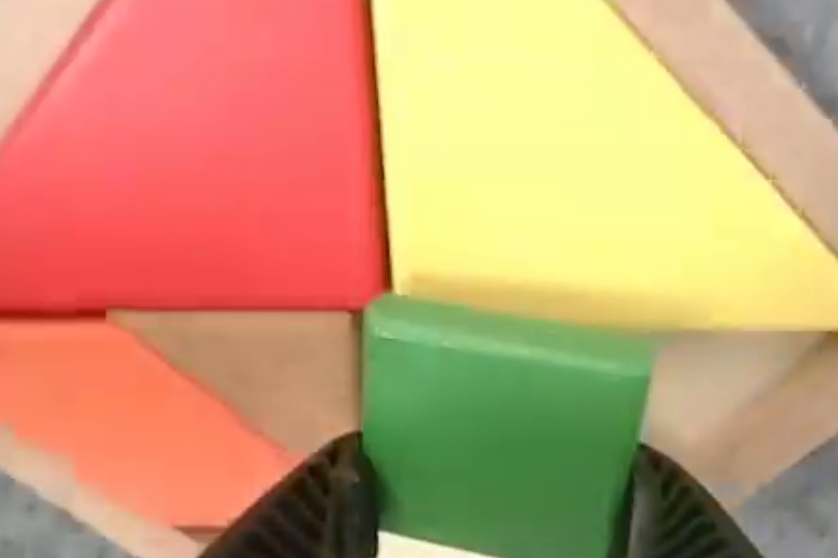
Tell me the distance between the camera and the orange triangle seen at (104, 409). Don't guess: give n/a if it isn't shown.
13.0 cm
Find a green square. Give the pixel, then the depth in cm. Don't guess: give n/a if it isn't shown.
(496, 434), 11.4 cm
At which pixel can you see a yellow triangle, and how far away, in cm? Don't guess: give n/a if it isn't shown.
(557, 142), 11.2 cm
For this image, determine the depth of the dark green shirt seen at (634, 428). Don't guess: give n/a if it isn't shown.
n/a
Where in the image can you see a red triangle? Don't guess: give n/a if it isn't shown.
(180, 142)
